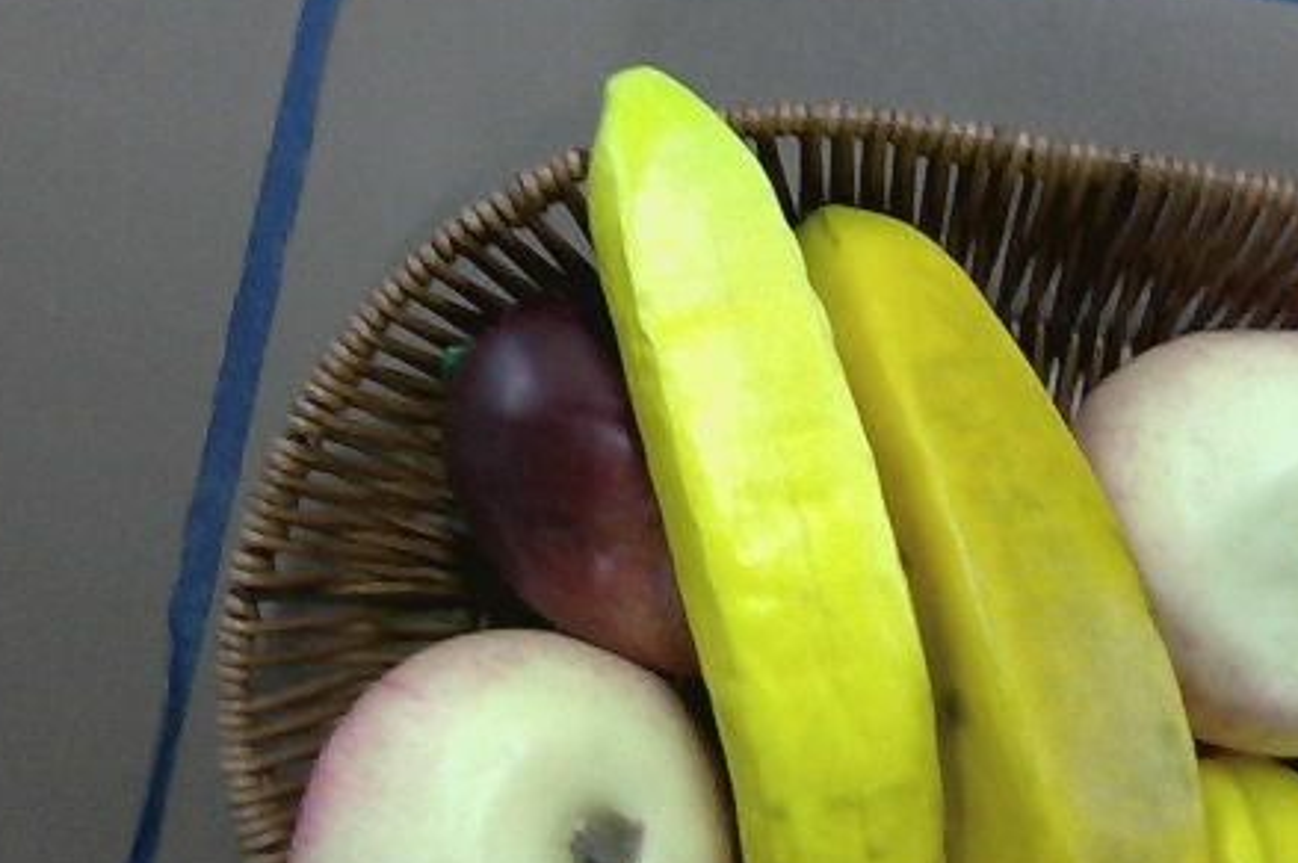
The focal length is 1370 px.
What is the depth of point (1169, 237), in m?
0.277
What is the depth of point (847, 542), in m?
0.221
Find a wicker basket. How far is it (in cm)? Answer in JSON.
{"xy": [1104, 252], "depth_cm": 28.5}
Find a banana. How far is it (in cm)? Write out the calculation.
Pixel: (796, 598)
Edges: (678, 572), (892, 527)
Apparent size = sqrt((892 - 678)^2 + (572 - 527)^2) = 219 px
Actual size: about 3.6 cm
Distance from the camera = focal length * actual size / apparent size = 1370 * 3.6 / 219 = 22.5 cm
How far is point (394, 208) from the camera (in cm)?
32.0
